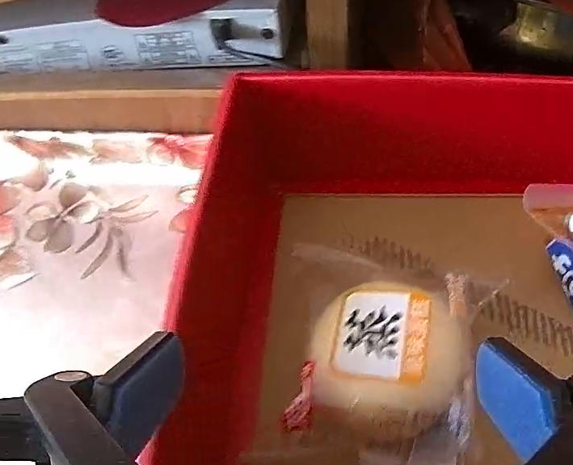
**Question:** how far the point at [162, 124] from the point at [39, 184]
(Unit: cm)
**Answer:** 8.5

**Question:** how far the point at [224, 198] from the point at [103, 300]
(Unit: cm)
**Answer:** 8.6

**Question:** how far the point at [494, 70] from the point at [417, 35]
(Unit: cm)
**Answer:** 9.2

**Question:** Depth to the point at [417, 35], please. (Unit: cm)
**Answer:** 32.8

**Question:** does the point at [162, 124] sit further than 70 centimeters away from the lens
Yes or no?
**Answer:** No.

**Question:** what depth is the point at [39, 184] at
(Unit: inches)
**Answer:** 12.6

